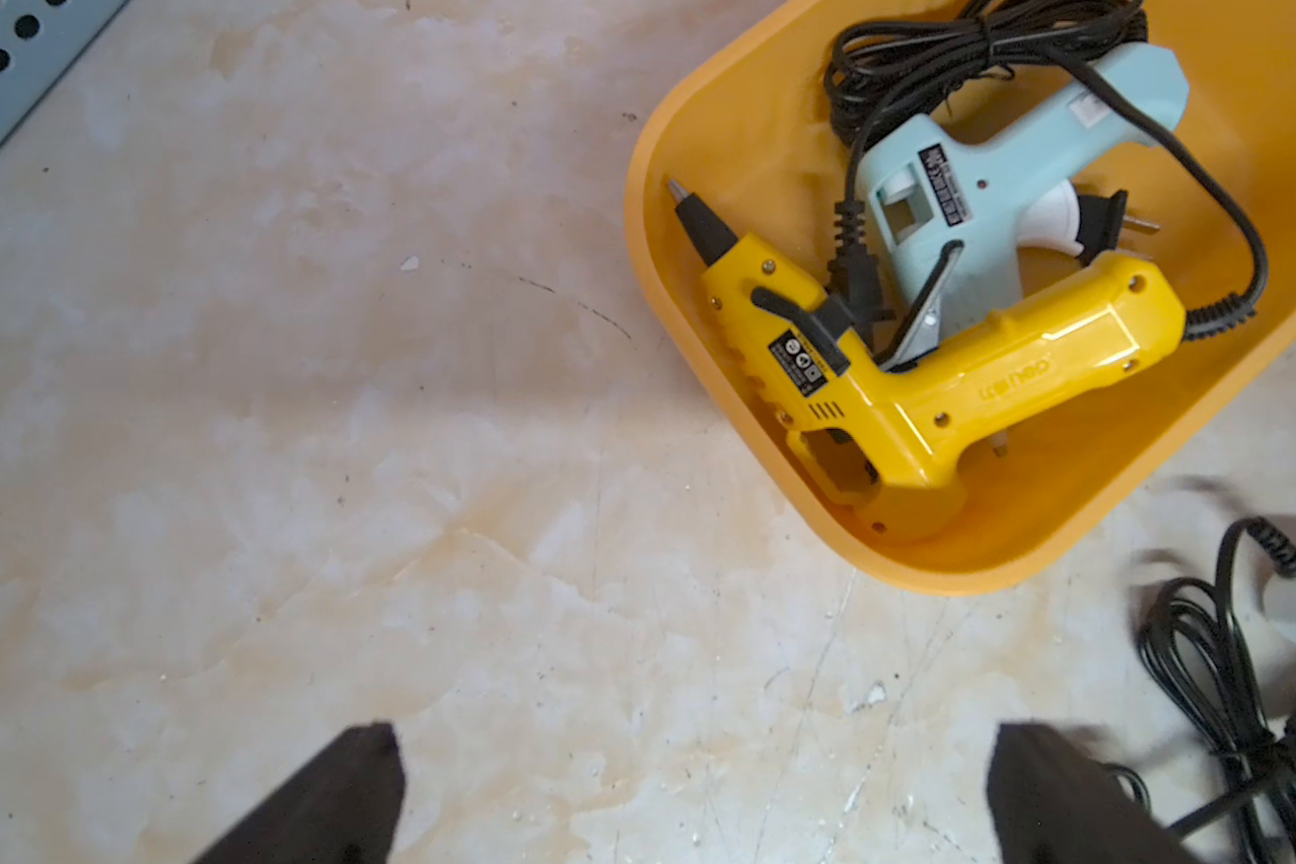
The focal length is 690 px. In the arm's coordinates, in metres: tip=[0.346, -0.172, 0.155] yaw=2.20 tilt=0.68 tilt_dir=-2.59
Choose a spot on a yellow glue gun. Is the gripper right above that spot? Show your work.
Yellow glue gun: pixel (880, 426)
Spot straight below the gripper: (667, 624)
Gap right in the picture: about 0.064 m
Gap up in the picture: about 0.059 m
Picture right, in the arm's axes = (cos(yaw), sin(yaw)) = (cos(2.20), sin(2.20)) = (-0.589, 0.808)
Picture up, in the arm's axes = (-sin(yaw), cos(yaw)) = (-0.808, -0.589)
Move = gap right * picture right + gap up * picture up = 0.064 * (-0.589, 0.808) + 0.059 * (-0.808, -0.589) = (-0.085, 0.017) m
New position = tip + move = (0.346, -0.172) + (-0.085, 0.017) = (0.261, -0.155) m
Distance to move = sqrt((-0.085)^2 + 0.017^2) = 0.087 m
Lined up (within 0.02 m)? 0.087 >= 0.02, so no
